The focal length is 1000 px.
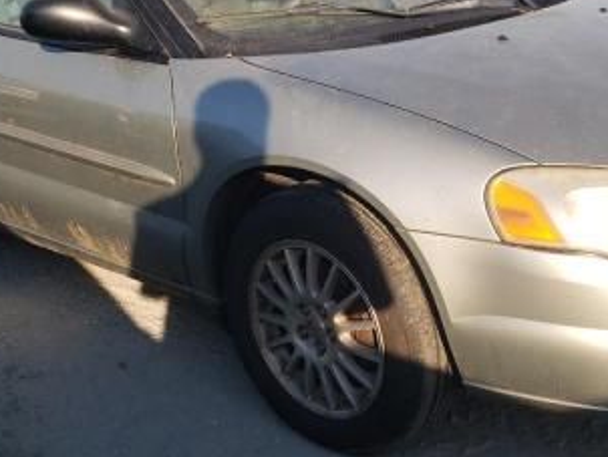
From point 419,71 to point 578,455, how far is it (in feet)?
3.76

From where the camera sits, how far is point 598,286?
7.27 feet

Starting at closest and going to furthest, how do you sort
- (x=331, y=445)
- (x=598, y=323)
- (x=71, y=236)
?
1. (x=598, y=323)
2. (x=331, y=445)
3. (x=71, y=236)

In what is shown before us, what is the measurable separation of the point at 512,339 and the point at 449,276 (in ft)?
0.68

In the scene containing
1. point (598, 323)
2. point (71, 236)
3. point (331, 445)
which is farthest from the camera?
point (71, 236)

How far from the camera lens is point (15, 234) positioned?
3.74 m

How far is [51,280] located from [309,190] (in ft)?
6.09

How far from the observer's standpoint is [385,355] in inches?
101

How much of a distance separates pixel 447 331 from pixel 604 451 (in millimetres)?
681

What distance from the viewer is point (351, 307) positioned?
8.72ft

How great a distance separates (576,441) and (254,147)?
1.23 m

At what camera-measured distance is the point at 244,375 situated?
329 cm

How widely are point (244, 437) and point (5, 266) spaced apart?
1828mm

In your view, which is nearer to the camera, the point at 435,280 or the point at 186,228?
the point at 435,280

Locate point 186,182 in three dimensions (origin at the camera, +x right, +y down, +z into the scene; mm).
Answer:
(-341, -134, 2911)

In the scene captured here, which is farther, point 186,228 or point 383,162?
point 186,228

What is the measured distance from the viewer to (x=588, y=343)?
2.26 meters

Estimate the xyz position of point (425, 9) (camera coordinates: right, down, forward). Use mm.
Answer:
(391, -704, 3203)

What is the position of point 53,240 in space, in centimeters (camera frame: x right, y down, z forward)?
(-88, 4, 355)

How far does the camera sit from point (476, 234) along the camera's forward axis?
91.4 inches

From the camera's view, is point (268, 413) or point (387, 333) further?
point (268, 413)

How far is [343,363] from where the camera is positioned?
273 centimetres

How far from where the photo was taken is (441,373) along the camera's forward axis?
8.30 ft
